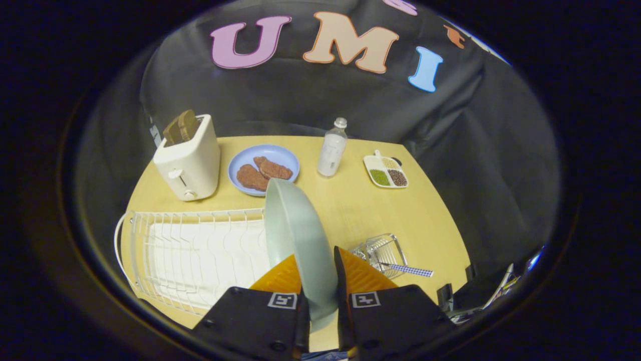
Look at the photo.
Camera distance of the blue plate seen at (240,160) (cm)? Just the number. 44.7
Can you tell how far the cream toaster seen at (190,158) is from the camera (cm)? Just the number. 24.3
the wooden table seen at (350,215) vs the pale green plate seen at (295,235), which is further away wooden table
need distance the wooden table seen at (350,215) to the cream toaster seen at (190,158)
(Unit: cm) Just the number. 41.3
